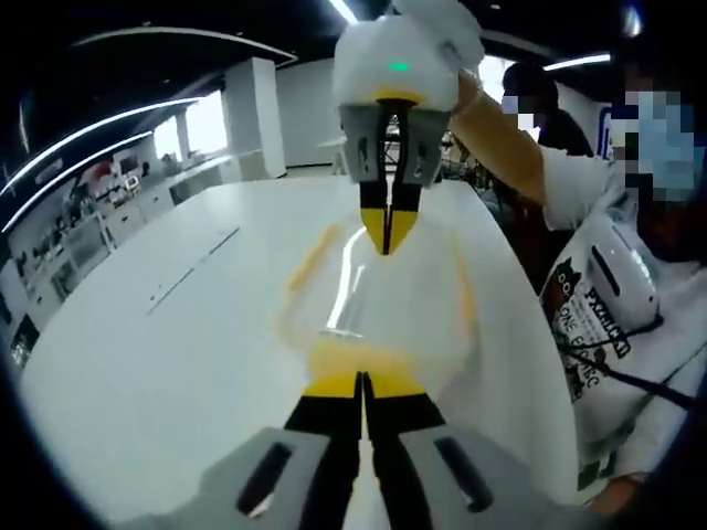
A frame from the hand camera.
Is the camera more than 790 mm away from pixel 305,233? Yes or no? No.
Find the distance between pixel 305,233 and pixel 525,169. I need it in mm. Leave out the unit. 405
How far back is pixel 418,245 relative to pixel 197,354, as seen by the camera? I need it in mm. Leave out the unit. 173
